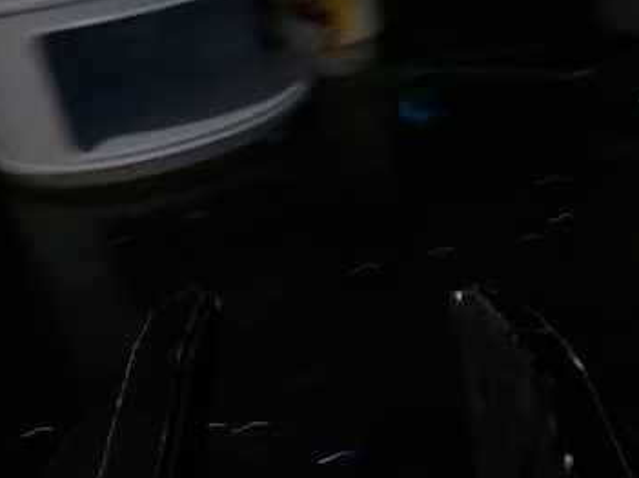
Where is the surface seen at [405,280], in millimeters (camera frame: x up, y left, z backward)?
(-16, -33, -290)

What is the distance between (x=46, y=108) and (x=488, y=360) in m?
0.381

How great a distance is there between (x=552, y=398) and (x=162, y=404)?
0.133 ft

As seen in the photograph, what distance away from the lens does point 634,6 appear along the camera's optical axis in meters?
0.508

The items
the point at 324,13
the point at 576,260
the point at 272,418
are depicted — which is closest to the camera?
the point at 272,418

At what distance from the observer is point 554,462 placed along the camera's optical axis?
75mm

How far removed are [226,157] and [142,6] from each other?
10.2 cm

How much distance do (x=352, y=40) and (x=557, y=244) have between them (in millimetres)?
298

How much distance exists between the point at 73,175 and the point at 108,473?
0.397 metres

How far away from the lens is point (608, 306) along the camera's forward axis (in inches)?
9.86

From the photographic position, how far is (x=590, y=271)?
0.890ft

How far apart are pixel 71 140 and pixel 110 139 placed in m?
0.024

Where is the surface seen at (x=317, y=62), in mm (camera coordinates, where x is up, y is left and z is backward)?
(132, 2, -550)

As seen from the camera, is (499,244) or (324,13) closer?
(499,244)

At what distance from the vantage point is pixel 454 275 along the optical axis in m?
0.285

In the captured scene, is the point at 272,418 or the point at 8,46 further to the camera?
the point at 8,46

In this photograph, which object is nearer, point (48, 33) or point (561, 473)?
point (561, 473)

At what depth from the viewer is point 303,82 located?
495mm

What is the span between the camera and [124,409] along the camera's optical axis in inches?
2.96

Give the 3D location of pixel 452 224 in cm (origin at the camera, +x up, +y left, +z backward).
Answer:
(0.7, -5.7, -32.3)

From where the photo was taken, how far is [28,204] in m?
0.433

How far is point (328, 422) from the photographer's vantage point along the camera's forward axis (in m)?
0.226

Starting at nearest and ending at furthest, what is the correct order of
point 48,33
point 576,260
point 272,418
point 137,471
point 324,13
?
point 137,471 < point 272,418 < point 576,260 < point 48,33 < point 324,13
